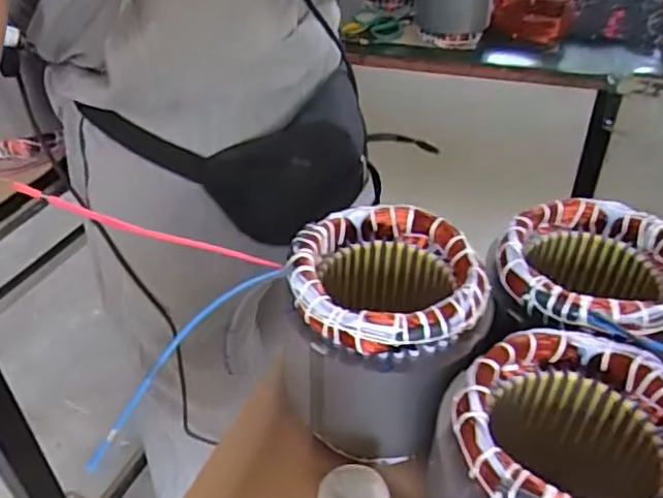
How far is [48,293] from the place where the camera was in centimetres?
167.2

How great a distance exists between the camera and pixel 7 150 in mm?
831

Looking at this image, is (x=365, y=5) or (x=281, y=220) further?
(x=365, y=5)

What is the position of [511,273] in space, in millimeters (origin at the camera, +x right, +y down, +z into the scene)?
(133, 18, 477)

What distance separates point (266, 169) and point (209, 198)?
6.8 cm

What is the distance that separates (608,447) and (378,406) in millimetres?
155

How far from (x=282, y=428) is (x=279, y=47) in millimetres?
342

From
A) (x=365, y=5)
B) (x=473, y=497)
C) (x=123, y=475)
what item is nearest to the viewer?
(x=473, y=497)

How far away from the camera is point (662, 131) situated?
1.22m

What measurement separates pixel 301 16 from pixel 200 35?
16.6cm

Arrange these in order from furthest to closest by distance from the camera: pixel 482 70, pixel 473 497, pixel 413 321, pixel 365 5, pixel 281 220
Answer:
pixel 365 5 → pixel 482 70 → pixel 281 220 → pixel 413 321 → pixel 473 497

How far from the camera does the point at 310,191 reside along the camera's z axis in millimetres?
664

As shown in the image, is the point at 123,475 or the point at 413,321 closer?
the point at 413,321

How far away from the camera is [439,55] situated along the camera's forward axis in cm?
132.1

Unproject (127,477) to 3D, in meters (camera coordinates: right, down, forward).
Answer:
(-0.353, 0.396, 1.115)

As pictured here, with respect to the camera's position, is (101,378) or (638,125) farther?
(101,378)

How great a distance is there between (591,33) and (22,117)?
110.7 cm

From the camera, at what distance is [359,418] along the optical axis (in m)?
0.47

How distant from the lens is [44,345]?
1522 mm

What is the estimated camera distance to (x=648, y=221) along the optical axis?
50.3cm

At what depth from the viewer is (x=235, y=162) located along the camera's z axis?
0.63 metres

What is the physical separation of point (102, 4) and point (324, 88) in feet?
0.89

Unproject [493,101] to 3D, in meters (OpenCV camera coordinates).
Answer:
(0.319, -0.291, 1.272)
